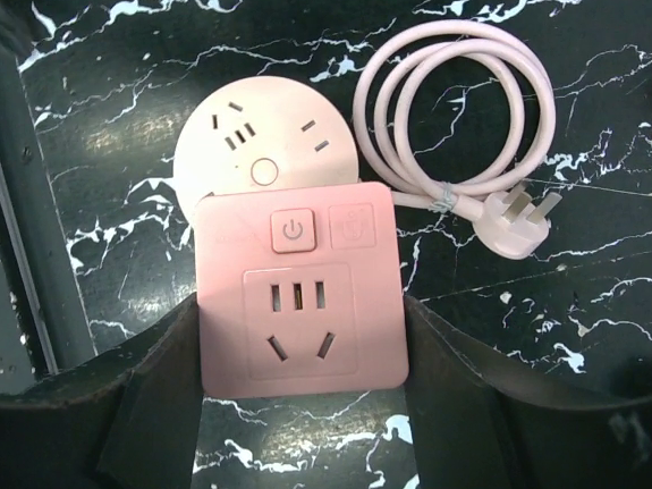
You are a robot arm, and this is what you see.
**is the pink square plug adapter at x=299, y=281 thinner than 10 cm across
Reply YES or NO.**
YES

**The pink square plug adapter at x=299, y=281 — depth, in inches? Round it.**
Around 5 in.

